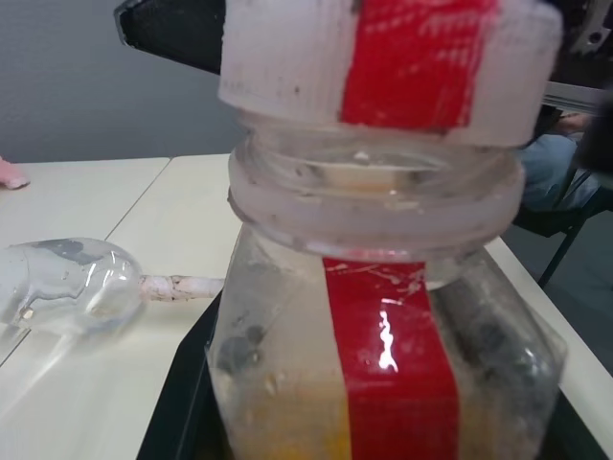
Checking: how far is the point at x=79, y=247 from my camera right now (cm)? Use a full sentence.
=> The distance from the camera to the point at x=79, y=247 is 24.1 cm.
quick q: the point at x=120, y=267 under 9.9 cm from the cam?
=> Nope.
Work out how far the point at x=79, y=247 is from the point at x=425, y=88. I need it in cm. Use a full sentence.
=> A straight line from the point at x=79, y=247 to the point at x=425, y=88 would be 24.8 cm long.
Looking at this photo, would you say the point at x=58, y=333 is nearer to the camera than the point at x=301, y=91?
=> Nope.
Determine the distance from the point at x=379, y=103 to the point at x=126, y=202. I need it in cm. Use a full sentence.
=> A straight line from the point at x=379, y=103 to the point at x=126, y=202 would be 43.7 cm long.
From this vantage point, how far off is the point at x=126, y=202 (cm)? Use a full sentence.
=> The point at x=126, y=202 lies at roughly 43.8 cm from the camera.
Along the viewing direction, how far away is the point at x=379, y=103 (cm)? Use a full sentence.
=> The point at x=379, y=103 is at a depth of 6.3 cm.
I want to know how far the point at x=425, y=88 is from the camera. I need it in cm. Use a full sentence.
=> The distance between the lens and the point at x=425, y=88 is 6.2 cm.
